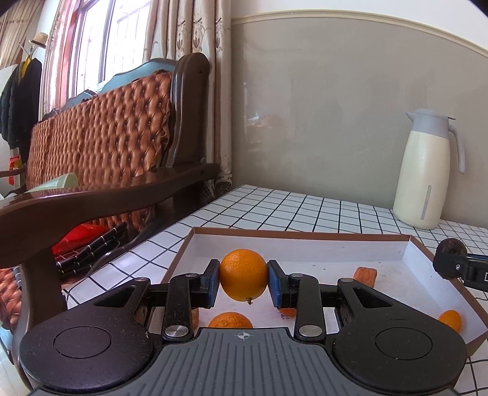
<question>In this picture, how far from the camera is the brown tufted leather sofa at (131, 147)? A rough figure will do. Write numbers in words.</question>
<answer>fifty-eight centimetres</answer>
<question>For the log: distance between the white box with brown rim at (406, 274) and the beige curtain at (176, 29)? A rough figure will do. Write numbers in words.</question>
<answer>eighty-nine centimetres</answer>
